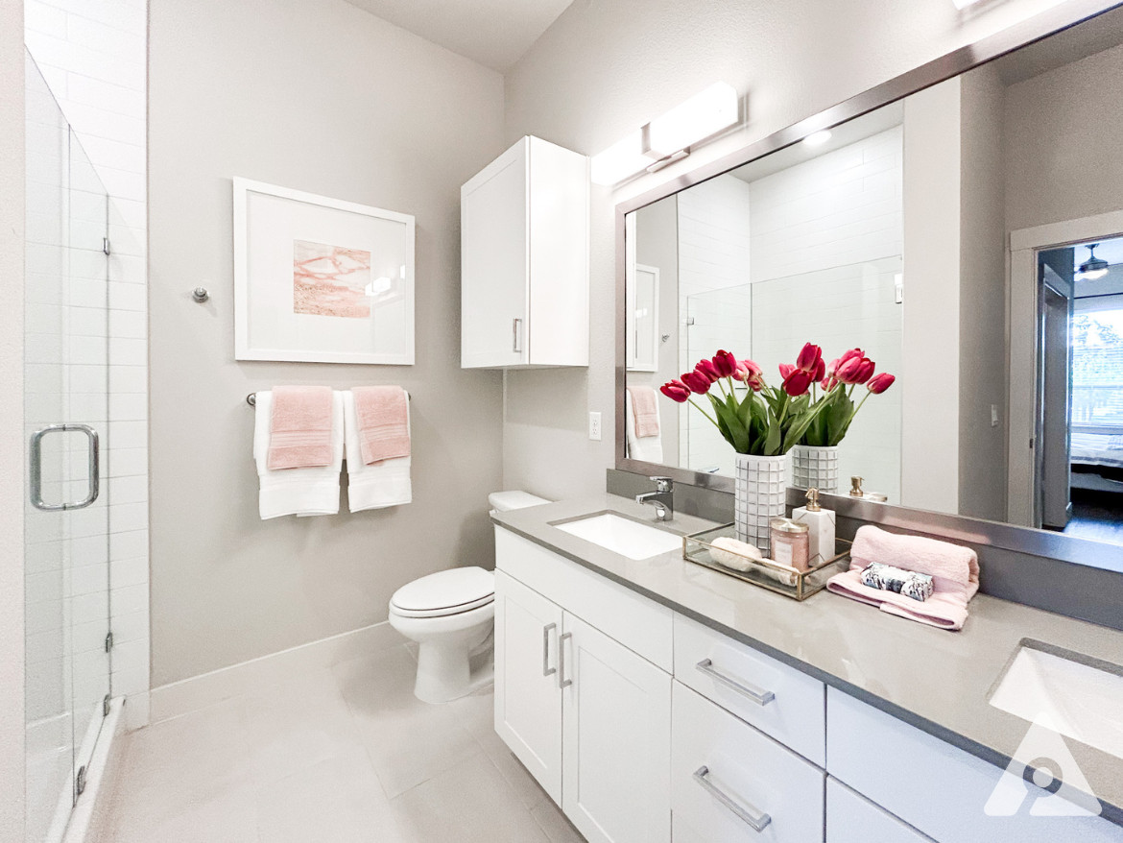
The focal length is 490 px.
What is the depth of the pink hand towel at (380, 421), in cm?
205.9
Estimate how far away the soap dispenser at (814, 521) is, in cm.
109.9
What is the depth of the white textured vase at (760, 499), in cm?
117.1
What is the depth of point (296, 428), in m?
1.89
